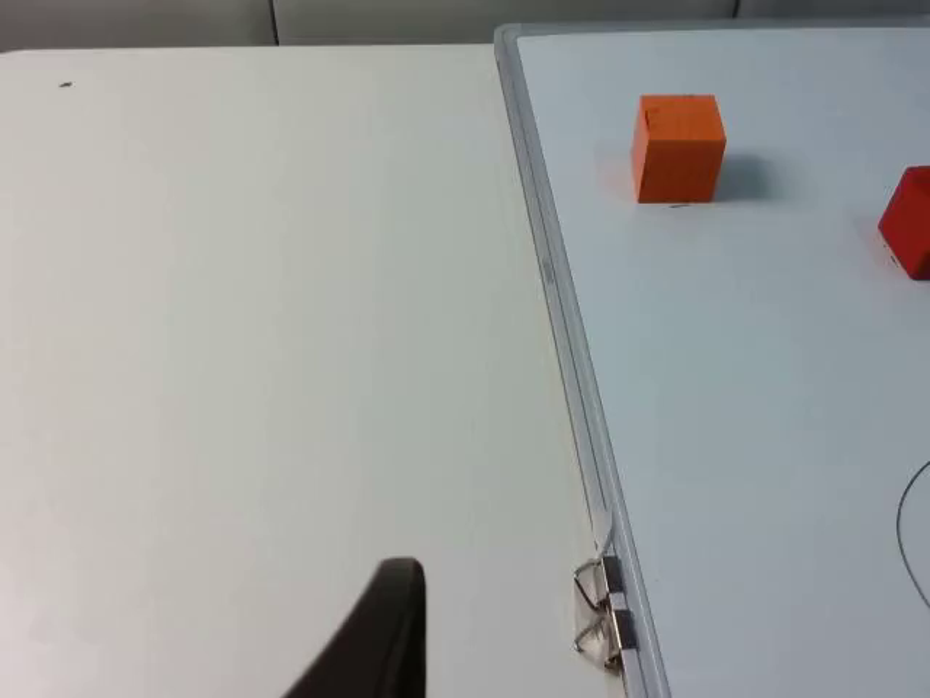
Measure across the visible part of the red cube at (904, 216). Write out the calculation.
True span ≈ 5.8 cm
Edge pixels: (904, 172), (904, 268)
Span in the image = 268 − 172 = 96 px
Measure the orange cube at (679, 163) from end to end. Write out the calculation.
True span ≈ 6.7 cm
Edge pixels: (679, 95), (679, 201)
Span in the image = 201 − 95 = 106 px
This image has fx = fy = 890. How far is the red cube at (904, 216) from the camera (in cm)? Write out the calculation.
Distance from the camera = focal length × true span / span in the image = 890 × 5.8 / 96 = 53.8 cm
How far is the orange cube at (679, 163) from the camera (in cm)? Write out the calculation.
Distance from the camera = focal length × true span / span in the image = 890 × 6.7 / 106 = 56.3 cm
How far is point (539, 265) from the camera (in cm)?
55.6
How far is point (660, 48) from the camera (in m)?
0.722
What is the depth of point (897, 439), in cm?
47.2
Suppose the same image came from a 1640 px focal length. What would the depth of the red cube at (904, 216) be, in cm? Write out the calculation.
Distance from the camera = focal length × true span / span in the image = 1640 × 5.8 / 96 = 99.1 cm
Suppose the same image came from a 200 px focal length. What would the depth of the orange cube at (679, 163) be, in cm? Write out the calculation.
Distance from the camera = focal length × true span / span in the image = 200 × 6.7 / 106 = 12.6 cm
